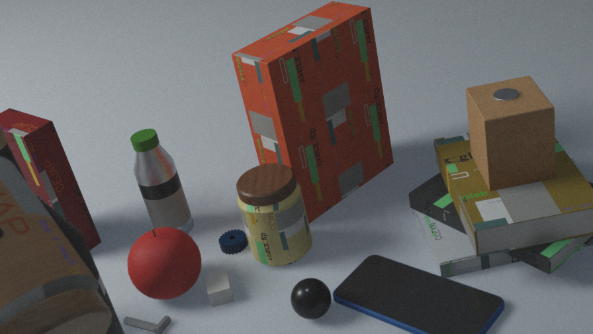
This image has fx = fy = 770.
Please tell me the depth of the book seen at (515, 205) as seen from the camera.
72.6 centimetres
What's the depth of the ball seen at (310, 298) in this frame?
72.6 centimetres
What's the camera's distance to the surface at (202, 262)?
86.3 centimetres
What's the camera-distance offset of the surface at (48, 9) beyond the surface at (166, 298)?
105.3 centimetres
